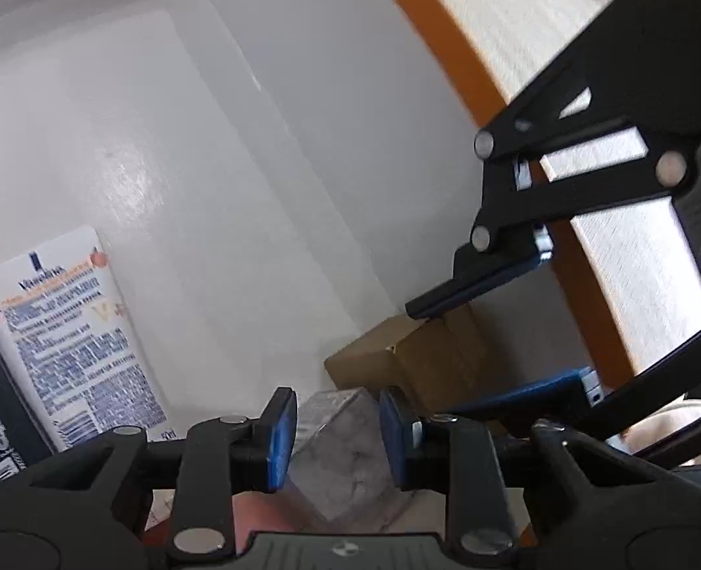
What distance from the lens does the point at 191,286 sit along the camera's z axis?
16.3 centimetres

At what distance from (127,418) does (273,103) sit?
140mm

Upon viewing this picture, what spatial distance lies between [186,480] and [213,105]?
0.156 metres

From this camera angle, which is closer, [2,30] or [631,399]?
[631,399]

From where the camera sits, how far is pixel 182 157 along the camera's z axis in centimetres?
17.3

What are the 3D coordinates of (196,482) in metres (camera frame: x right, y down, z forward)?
(-0.026, 0.034, 0.075)

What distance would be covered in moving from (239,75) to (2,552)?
197mm

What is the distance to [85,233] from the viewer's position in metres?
0.145

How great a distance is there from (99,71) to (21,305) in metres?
0.100

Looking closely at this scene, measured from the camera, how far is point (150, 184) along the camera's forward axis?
0.539 feet

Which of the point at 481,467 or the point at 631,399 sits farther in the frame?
the point at 631,399

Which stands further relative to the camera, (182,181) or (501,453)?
(182,181)

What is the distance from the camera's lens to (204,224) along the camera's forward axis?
6.72 inches

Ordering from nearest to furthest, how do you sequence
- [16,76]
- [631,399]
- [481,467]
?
[481,467], [631,399], [16,76]

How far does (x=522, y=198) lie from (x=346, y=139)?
81mm

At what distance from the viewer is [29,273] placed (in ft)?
0.434

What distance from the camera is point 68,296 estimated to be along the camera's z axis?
5.38 inches

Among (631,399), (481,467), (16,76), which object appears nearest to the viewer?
(481,467)

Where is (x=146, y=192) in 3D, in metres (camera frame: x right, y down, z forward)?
(-0.074, -0.033, 0.163)

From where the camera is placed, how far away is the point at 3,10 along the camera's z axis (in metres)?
0.149

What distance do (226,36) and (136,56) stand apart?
1.75 inches

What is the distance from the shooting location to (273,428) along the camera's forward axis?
0.105m

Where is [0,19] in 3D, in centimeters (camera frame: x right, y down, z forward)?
(-15.3, -11.7, 14.8)
